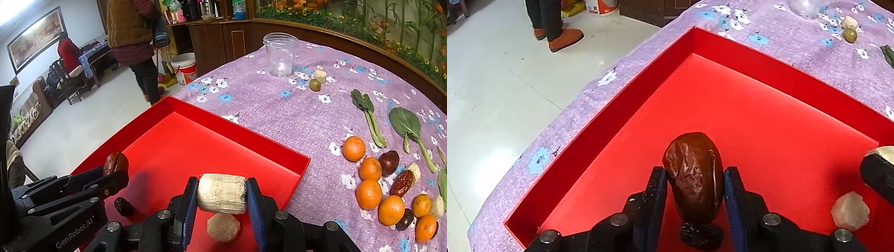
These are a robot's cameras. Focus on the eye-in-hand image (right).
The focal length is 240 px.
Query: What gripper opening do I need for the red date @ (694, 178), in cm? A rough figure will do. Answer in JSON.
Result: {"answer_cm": 3}
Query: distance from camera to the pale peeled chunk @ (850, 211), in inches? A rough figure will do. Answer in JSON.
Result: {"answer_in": 5}
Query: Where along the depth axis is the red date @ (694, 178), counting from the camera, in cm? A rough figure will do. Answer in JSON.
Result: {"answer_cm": 11}
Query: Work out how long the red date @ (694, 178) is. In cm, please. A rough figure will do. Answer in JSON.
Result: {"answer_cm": 5}
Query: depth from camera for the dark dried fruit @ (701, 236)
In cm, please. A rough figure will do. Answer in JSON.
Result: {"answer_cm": 13}
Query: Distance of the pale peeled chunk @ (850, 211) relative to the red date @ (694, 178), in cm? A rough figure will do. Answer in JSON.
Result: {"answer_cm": 12}
